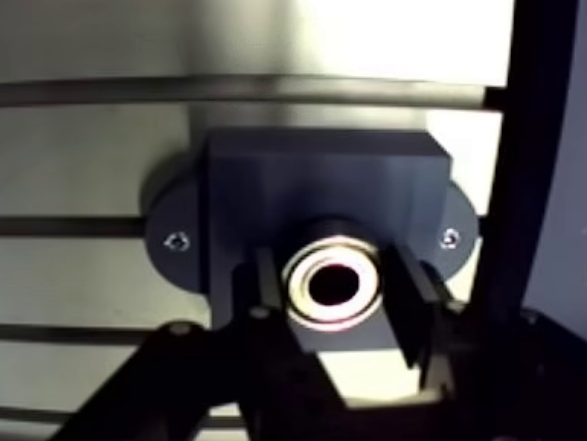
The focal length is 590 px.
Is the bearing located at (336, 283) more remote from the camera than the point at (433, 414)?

Yes

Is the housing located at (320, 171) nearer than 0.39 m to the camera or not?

Yes

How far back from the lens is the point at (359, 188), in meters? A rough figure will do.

0.18 m

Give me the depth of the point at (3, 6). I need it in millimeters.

160 mm

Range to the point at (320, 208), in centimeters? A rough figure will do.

18 cm

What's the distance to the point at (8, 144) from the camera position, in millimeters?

181 mm

